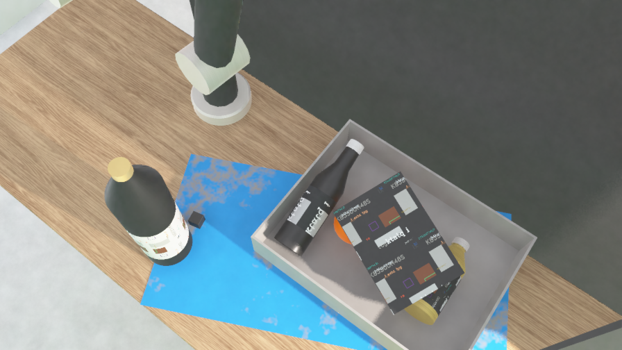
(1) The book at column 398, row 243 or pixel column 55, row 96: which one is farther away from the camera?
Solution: pixel column 55, row 96
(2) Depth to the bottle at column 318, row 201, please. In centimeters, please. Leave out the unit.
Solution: 95.5
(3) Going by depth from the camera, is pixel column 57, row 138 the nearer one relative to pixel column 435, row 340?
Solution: No
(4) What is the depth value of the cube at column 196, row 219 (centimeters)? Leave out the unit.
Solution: 99.9
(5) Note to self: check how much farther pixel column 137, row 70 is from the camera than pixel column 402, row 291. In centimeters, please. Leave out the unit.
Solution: 29.0
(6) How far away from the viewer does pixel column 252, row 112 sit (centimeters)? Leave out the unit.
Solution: 113.2
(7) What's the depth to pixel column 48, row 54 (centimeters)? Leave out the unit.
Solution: 118.6
